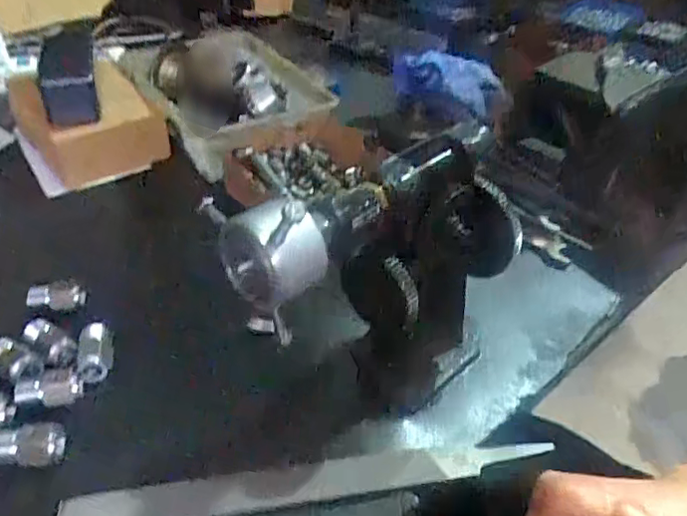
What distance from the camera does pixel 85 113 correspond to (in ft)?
1.955

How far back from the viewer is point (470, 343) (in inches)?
18.50

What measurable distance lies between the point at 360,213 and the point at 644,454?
3.217 ft

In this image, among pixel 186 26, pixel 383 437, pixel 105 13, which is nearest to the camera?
pixel 383 437

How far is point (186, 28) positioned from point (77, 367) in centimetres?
66.5

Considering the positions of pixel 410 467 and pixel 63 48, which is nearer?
pixel 410 467

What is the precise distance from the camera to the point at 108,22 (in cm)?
105.0

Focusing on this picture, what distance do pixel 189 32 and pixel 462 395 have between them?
74.9cm

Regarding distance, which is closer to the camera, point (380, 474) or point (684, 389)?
point (380, 474)

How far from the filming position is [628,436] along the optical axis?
1.084 m

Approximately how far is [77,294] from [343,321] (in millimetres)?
216

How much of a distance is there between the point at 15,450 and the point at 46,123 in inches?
14.47

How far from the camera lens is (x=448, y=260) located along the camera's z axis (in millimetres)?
404

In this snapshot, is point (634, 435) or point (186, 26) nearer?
point (186, 26)

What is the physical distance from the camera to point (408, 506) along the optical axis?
36.3 cm

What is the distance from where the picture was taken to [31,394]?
395 millimetres

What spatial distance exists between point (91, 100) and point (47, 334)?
0.860 feet

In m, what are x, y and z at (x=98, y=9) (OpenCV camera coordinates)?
(-0.432, -0.438, 1.046)

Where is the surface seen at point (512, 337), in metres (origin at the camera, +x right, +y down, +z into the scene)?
(0.138, 0.065, 0.486)

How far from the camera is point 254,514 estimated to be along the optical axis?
35.1 centimetres

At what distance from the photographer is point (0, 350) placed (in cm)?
42.2

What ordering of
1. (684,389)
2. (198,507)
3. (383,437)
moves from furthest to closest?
(684,389), (383,437), (198,507)

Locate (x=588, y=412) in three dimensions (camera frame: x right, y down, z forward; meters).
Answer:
(0.452, 0.285, 1.093)
